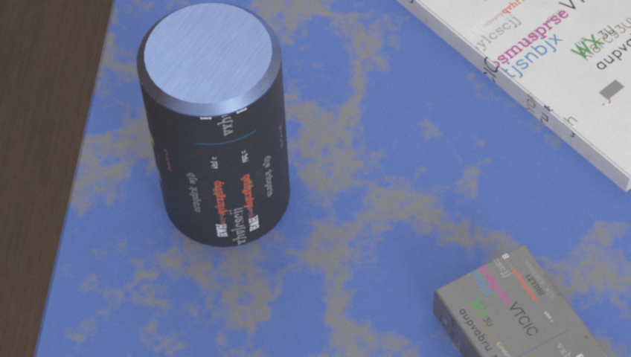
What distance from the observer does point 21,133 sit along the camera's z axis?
1504 millimetres

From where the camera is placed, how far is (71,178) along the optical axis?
5.688 ft

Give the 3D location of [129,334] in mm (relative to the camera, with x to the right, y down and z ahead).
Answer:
(-92, 77, 718)

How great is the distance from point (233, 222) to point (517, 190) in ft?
0.50

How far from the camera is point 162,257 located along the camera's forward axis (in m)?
0.74

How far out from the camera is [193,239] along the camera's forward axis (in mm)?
741

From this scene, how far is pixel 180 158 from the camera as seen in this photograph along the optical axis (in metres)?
0.68

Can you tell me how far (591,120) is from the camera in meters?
0.77

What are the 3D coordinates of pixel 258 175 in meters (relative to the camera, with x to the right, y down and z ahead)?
(-0.027, -0.002, 0.696)

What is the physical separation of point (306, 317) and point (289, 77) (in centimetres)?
15.0

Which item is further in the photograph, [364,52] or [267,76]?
[364,52]

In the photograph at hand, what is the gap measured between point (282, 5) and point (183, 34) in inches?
6.90

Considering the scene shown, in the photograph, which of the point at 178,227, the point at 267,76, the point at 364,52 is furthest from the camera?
the point at 364,52

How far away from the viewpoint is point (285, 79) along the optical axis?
2.633ft

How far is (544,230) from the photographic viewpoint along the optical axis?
746mm

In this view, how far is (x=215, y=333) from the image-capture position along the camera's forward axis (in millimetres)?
717

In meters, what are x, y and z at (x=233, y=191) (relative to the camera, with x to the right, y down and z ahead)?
(-0.039, 0.006, 0.697)

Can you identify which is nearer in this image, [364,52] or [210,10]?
[210,10]

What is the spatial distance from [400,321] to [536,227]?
89 millimetres

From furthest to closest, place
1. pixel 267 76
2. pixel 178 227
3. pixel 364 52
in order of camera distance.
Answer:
pixel 364 52, pixel 178 227, pixel 267 76

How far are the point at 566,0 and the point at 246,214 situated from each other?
230 mm

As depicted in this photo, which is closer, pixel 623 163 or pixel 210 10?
pixel 210 10

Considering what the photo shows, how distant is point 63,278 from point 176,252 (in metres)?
0.06
